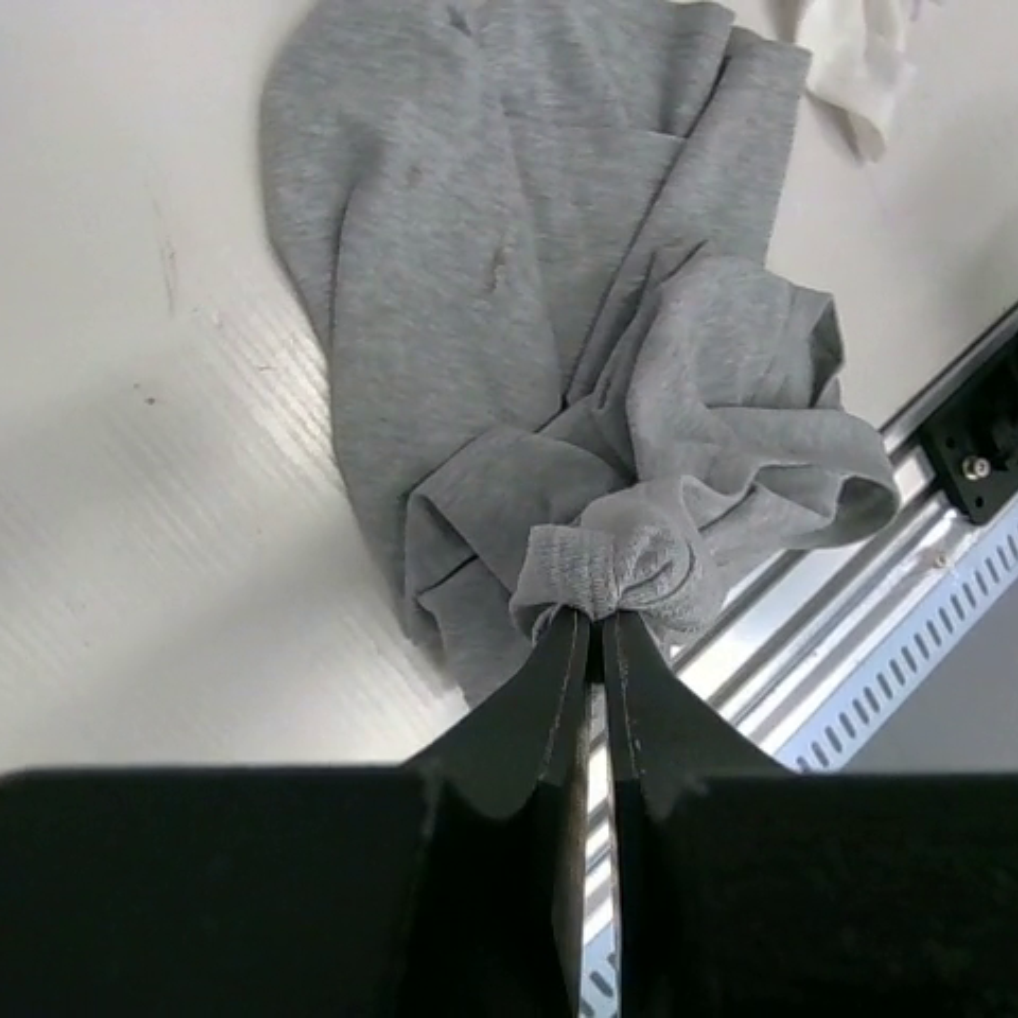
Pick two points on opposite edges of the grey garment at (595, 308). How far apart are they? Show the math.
Actual size ≈ 18.3 cm
Edges: (329, 364), (767, 273)
Apparent size = √((767 − 329)² + (364 − 273)²) = 447 px
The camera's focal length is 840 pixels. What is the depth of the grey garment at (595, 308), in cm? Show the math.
Depth = focal length × actual size / apparent size = 840 × 18.3 / 447 = 34.4 cm
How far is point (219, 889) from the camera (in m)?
0.03
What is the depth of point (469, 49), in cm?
31.5
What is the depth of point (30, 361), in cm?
27.4
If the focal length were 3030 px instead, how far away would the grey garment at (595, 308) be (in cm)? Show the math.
Depth = focal length × actual size / apparent size = 3030 × 18.3 / 447 = 124.0 cm
